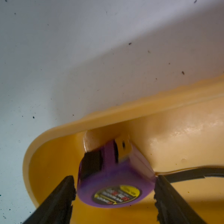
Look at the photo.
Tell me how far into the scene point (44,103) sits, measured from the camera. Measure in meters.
0.148 meters from the camera.

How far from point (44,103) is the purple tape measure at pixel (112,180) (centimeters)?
Around 11.0 centimeters.

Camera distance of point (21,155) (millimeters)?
That's 188 millimeters.

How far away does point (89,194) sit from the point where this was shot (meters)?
0.106 meters or so.

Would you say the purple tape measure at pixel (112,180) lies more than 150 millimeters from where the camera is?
No

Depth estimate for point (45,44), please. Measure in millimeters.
About 126 millimeters from the camera.

